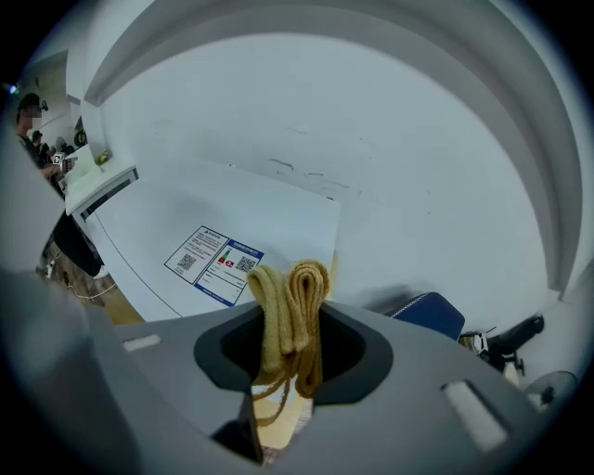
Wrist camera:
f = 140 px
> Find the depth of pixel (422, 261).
0.425 m
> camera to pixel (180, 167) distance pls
0.258 m
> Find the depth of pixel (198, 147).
0.413 m
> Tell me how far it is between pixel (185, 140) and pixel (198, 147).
0.084 m
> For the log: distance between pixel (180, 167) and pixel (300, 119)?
0.312 m
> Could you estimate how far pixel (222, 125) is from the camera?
0.343 m
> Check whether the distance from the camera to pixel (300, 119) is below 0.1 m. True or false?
false
